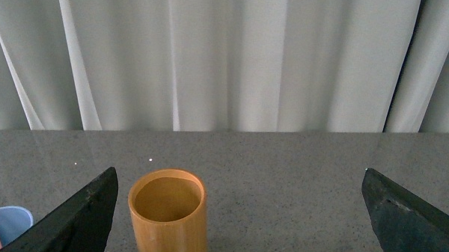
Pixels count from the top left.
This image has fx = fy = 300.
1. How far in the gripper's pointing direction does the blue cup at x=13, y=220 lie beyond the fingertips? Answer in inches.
6 in
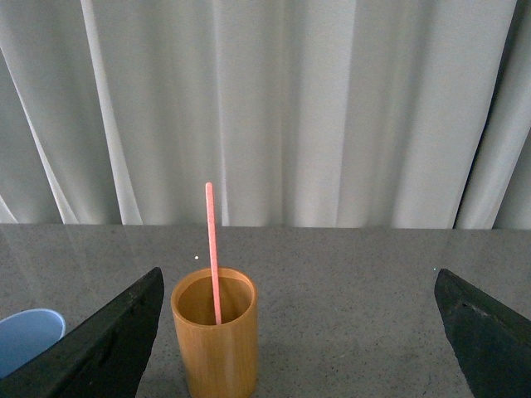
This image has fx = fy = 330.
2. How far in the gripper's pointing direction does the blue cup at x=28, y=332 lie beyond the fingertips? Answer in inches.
6 in
